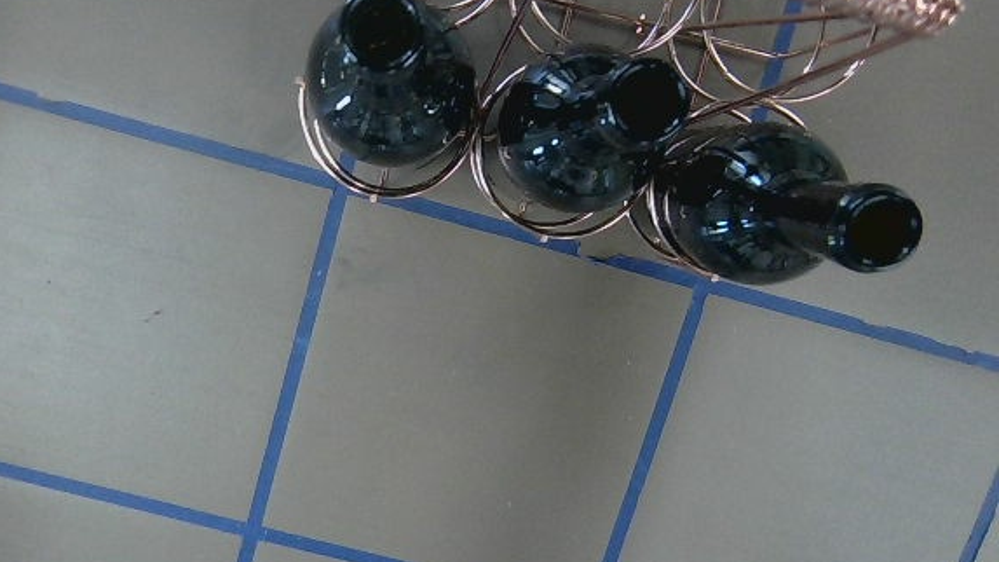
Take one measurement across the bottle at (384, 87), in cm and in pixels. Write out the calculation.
Physical size ≈ 6.8 cm
Opposite edges: (332, 140), (448, 24)
Size in pixels = √((448 − 332)² + (140 − 24)²) = 164 px
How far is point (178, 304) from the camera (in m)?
0.51
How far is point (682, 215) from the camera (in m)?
0.37
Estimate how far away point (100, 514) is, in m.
0.54
